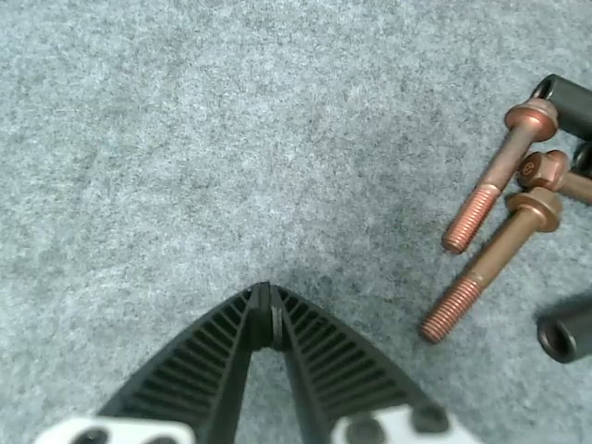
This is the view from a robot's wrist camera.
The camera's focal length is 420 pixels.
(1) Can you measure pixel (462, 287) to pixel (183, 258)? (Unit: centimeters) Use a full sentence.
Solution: The Euclidean distance from pixel (462, 287) to pixel (183, 258) measures 10.5 cm.
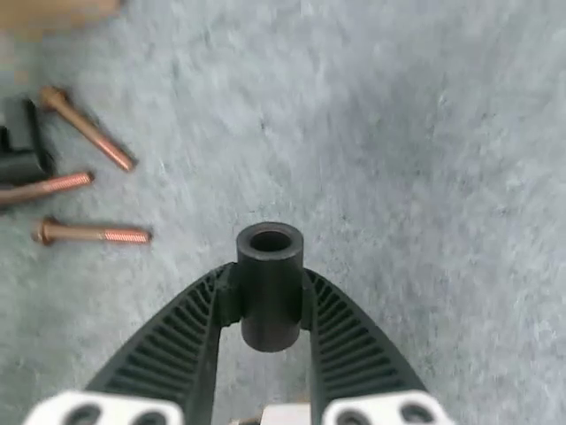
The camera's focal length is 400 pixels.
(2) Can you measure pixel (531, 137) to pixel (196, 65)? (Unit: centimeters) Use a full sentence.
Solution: The Euclidean distance from pixel (531, 137) to pixel (196, 65) measures 22.7 cm.
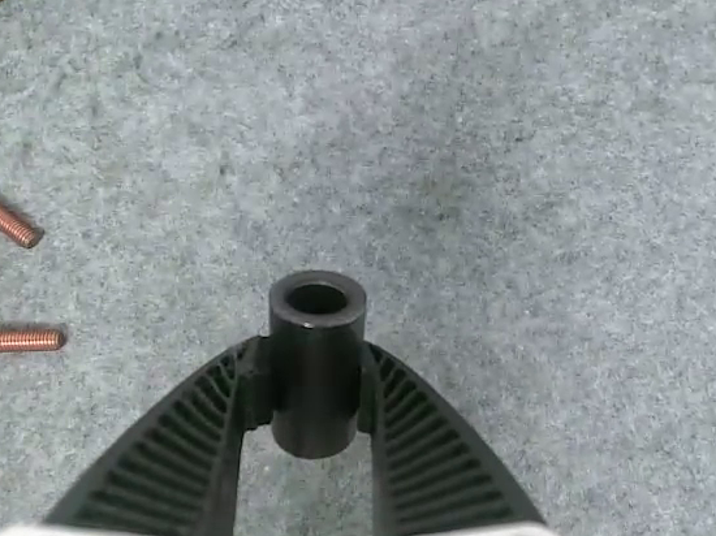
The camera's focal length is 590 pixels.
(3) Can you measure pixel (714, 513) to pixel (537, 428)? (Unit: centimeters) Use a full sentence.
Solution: The Euclidean distance from pixel (714, 513) to pixel (537, 428) measures 8.4 cm.
